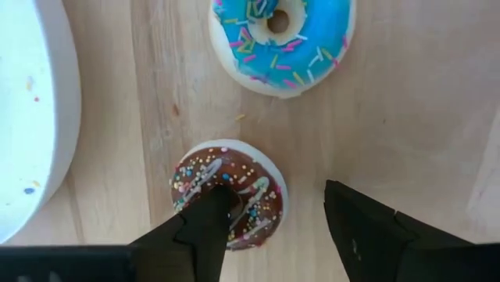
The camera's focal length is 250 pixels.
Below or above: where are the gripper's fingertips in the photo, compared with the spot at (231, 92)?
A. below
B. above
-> A
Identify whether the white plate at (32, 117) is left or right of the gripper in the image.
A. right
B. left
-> B
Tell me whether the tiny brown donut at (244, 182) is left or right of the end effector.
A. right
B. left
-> B
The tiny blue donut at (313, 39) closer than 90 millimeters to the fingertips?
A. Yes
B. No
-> A
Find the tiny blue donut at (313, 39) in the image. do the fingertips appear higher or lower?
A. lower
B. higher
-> A
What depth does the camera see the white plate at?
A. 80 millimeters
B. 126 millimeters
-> B
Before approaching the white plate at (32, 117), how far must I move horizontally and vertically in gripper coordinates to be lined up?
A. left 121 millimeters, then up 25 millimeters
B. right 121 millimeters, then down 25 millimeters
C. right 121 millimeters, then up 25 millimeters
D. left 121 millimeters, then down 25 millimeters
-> A
